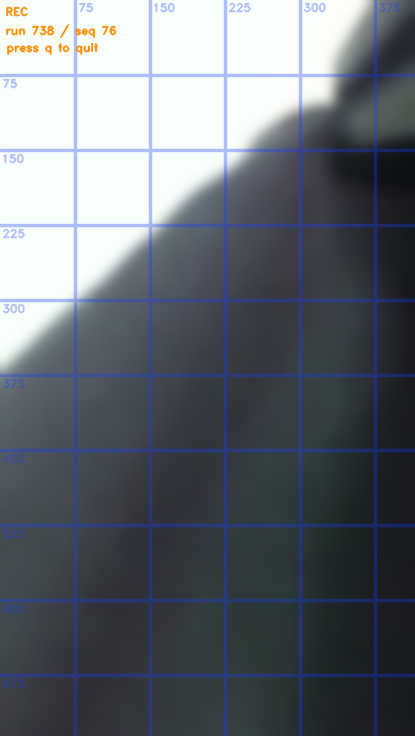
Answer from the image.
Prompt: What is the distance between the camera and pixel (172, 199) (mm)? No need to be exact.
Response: about 165 mm

